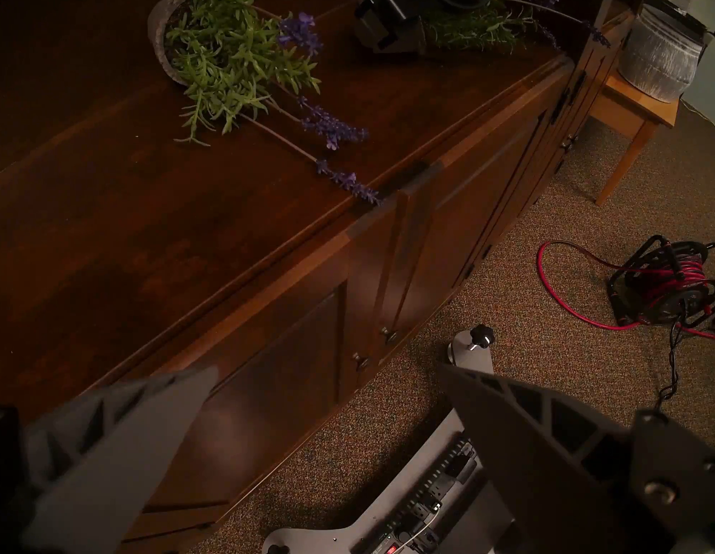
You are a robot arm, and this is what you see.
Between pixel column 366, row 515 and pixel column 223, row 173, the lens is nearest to pixel column 223, row 173.
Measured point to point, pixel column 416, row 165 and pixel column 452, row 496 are 70.7 centimetres apart.
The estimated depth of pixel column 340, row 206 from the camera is 26.0 centimetres.
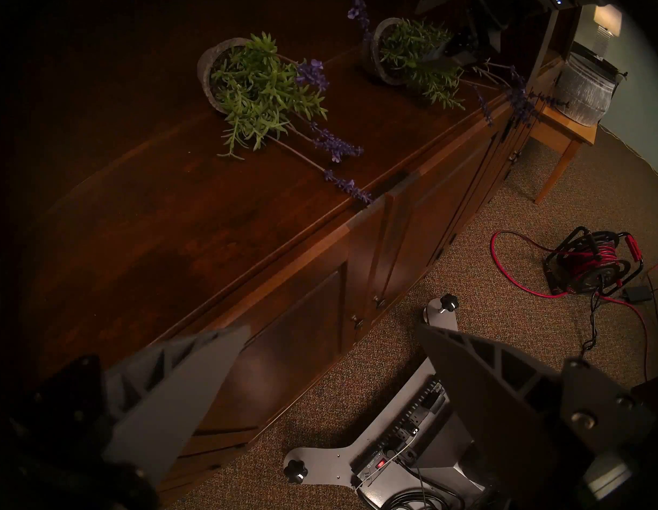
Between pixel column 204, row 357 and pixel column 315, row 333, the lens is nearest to pixel column 204, row 357.
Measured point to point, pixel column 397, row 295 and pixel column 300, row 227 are 60.5 centimetres apart.
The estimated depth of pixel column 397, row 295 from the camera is 78.1 centimetres.
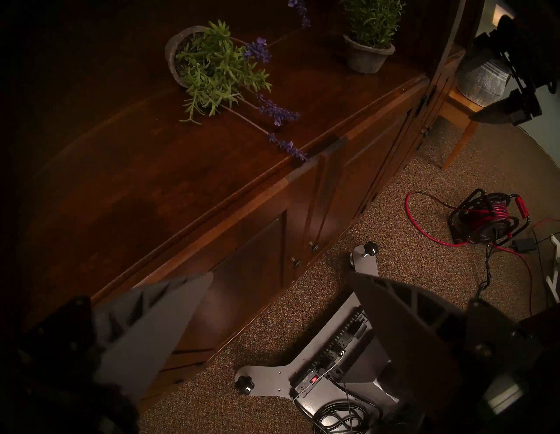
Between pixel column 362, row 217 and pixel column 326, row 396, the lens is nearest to pixel column 326, row 396.
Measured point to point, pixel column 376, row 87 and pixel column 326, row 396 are 86.6 centimetres apart.
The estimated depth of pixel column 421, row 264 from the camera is 96.6 centimetres.
